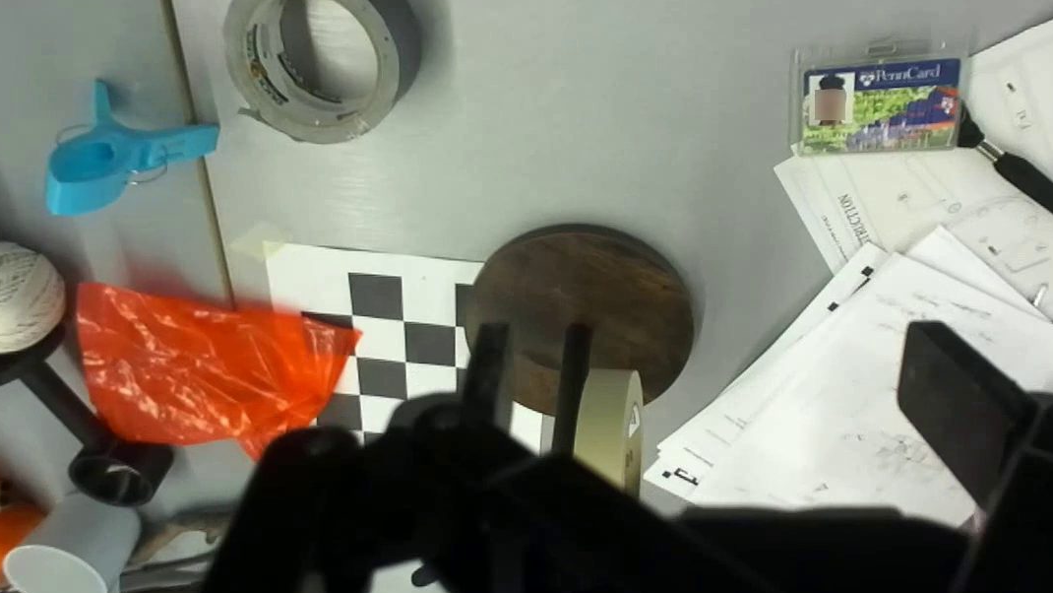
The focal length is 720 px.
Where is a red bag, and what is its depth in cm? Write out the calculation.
Position in the image: (204, 373)
Endpoints: (82, 357), (330, 395)
Size in the image = √((330 - 82)² + (395 - 357)²) = 251 px
Real size ≈ 19.2 cm
Depth = focal length × real size / size in the image = 720 × 19.2 / 251 = 55.1 cm
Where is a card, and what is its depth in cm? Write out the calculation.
Position in the image: (878, 107)
Endpoints: (879, 64), (882, 150)
Size in the image = √((882 - 879)² + (150 - 64)²) = 86 px
Real size ≈ 5.2 cm
Depth = focal length × real size / size in the image = 720 × 5.2 / 86 = 43.5 cm
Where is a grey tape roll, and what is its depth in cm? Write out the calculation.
Position in the image: (318, 117)
Endpoints: (233, 82), (415, 17)
Size in the image = √((415 - 233)² + (82 - 17)²) = 193 px
Real size ≈ 11.4 cm
Depth = focal length × real size / size in the image = 720 × 11.4 / 193 = 42.5 cm
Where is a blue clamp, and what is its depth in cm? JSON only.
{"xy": [112, 152], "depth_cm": 44.0}
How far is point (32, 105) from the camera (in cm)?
50.2
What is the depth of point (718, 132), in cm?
46.2
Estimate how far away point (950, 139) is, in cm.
43.4
